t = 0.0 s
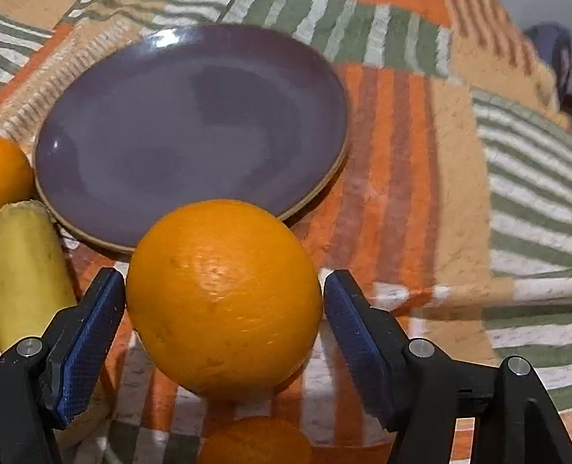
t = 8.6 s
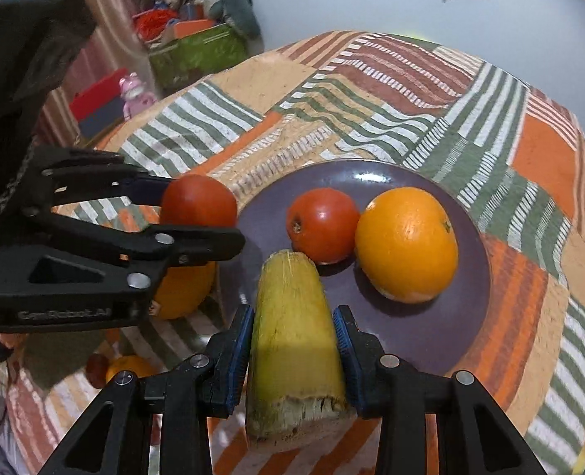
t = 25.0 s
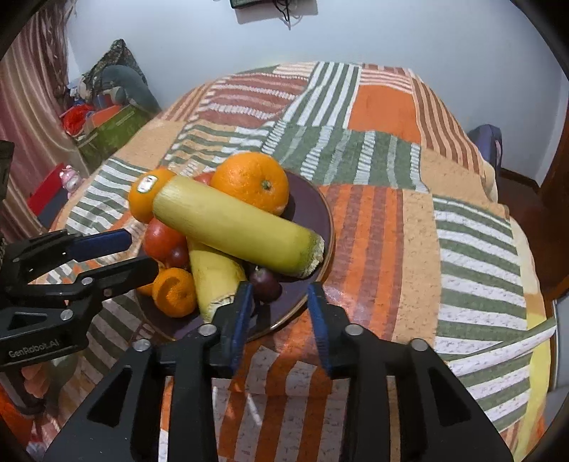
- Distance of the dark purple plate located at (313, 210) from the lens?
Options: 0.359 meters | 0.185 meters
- 0.185 meters
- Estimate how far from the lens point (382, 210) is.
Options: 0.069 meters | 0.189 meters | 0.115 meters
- 0.189 meters
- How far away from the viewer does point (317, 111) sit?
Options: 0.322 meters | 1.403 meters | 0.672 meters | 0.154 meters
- 0.322 meters
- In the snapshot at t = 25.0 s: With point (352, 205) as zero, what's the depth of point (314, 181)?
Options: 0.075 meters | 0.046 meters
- 0.046 meters
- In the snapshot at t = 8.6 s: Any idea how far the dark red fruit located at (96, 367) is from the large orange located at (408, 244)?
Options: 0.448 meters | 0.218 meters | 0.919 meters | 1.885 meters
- 0.218 meters
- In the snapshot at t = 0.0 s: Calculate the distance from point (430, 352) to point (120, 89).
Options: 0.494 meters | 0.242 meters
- 0.242 meters
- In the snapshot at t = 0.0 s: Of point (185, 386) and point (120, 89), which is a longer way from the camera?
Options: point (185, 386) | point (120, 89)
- point (120, 89)
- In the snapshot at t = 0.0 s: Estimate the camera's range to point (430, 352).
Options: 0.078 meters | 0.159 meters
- 0.078 meters
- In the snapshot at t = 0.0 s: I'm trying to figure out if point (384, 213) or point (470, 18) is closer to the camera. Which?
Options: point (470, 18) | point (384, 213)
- point (384, 213)
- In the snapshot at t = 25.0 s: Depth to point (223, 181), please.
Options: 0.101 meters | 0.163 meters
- 0.163 meters
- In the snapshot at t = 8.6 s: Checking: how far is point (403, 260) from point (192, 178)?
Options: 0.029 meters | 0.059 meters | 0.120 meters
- 0.120 meters
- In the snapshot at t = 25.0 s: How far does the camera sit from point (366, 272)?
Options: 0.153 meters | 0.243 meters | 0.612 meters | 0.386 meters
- 0.153 meters
